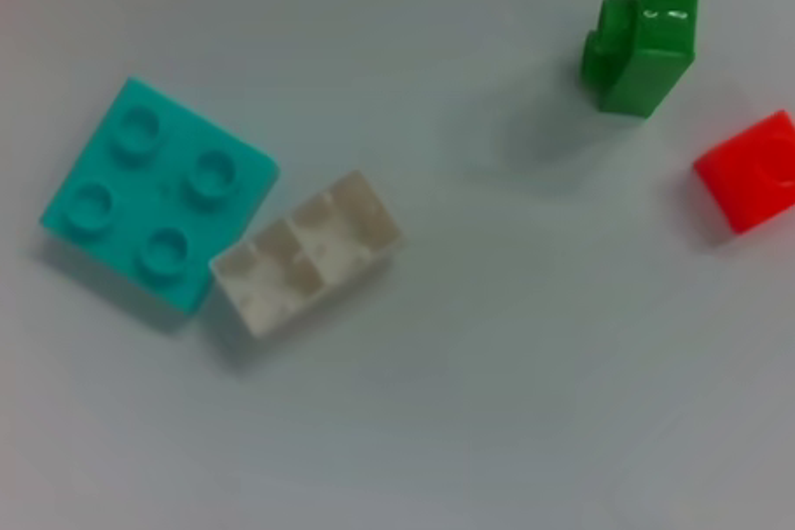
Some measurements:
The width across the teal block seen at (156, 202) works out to 0.031 m.
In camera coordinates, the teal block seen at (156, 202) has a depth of 0.187 m.
